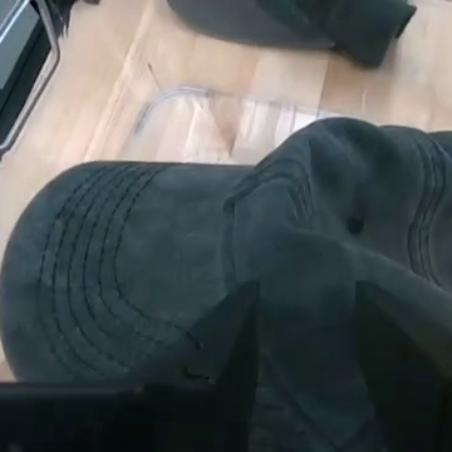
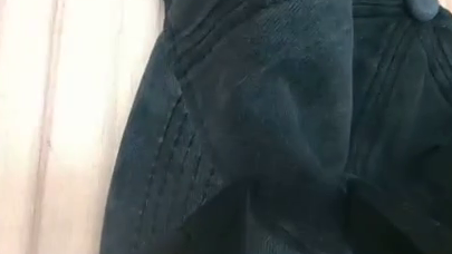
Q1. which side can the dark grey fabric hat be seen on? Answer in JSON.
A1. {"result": "right"}

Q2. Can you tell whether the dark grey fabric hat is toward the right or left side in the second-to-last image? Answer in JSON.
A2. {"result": "right"}

